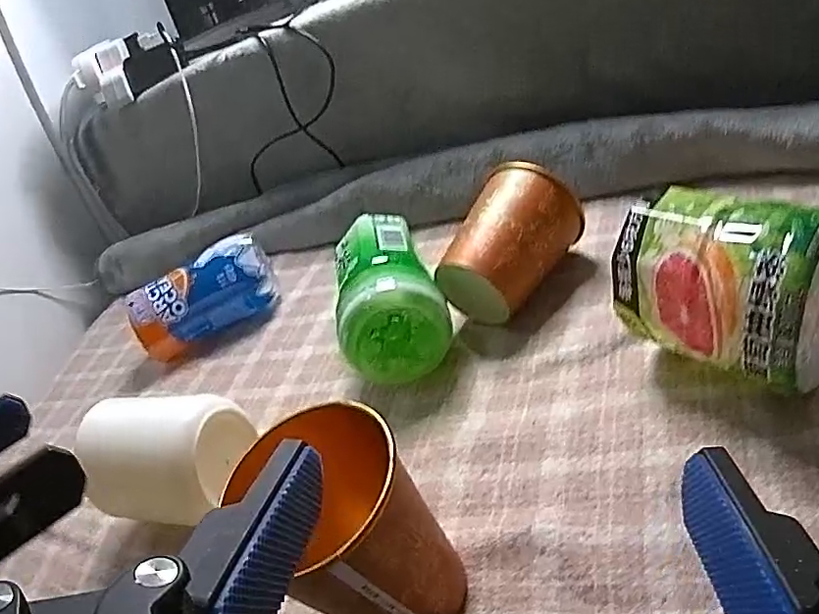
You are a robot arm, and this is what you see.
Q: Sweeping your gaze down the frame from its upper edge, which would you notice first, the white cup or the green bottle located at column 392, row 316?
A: the green bottle
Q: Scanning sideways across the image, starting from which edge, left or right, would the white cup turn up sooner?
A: left
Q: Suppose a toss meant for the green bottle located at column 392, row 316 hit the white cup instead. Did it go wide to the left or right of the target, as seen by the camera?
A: left
